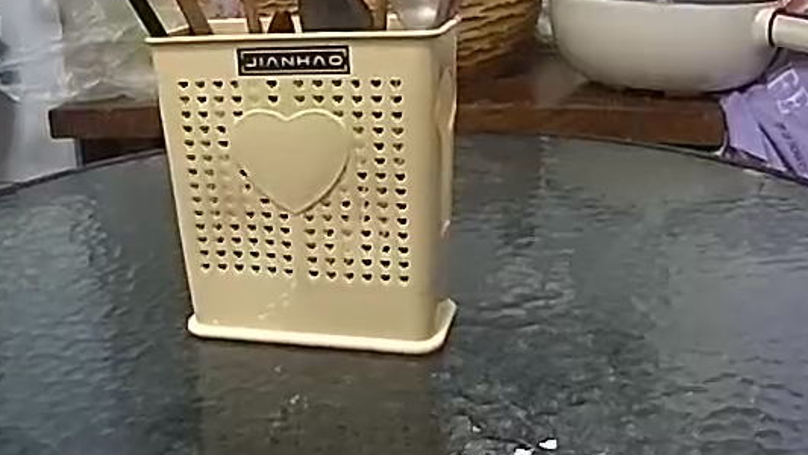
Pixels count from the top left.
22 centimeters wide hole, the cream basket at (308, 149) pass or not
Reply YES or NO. YES.
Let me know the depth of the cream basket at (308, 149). ~0.426 meters.
